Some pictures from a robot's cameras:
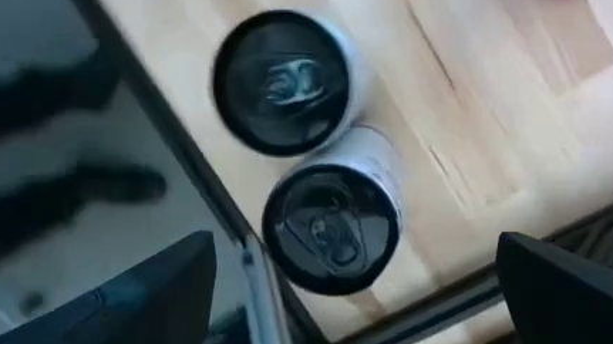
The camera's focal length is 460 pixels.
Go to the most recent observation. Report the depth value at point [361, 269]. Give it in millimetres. 177 millimetres.
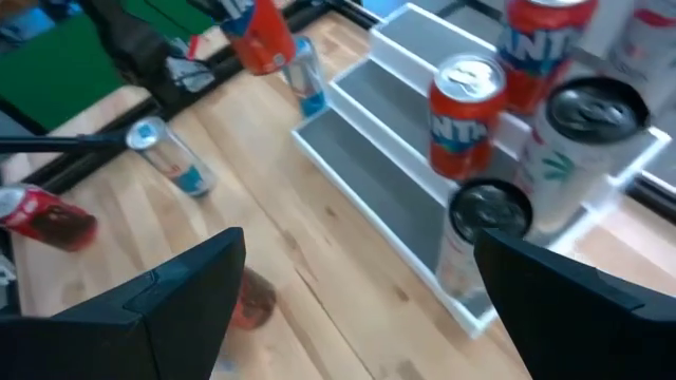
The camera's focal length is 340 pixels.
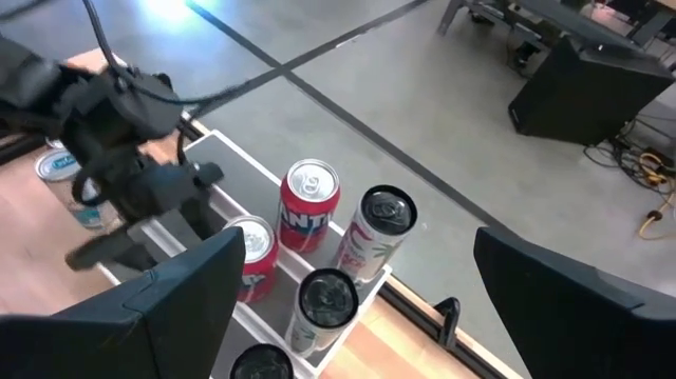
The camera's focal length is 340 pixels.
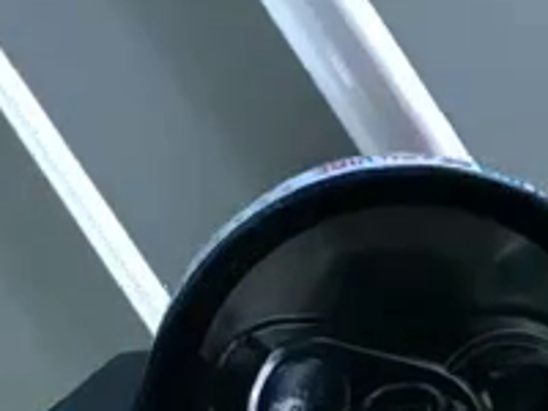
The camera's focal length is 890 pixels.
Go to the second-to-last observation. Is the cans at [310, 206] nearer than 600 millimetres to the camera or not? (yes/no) Yes.
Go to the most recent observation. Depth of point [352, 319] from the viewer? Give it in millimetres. 90 millimetres.
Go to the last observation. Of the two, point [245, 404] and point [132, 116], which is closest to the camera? Point [245, 404].
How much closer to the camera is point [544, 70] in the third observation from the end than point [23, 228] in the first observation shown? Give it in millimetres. 103 millimetres.
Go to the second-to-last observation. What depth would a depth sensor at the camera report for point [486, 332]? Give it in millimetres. 1427 millimetres.
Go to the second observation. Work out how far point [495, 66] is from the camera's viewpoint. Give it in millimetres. 284 millimetres.
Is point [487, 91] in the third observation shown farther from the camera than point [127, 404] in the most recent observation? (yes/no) Yes.
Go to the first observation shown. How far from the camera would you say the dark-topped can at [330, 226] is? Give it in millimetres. 177 millimetres.
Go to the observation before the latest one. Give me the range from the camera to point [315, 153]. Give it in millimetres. 1809 millimetres.
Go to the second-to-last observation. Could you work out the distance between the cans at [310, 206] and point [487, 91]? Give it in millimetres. 2458 millimetres.
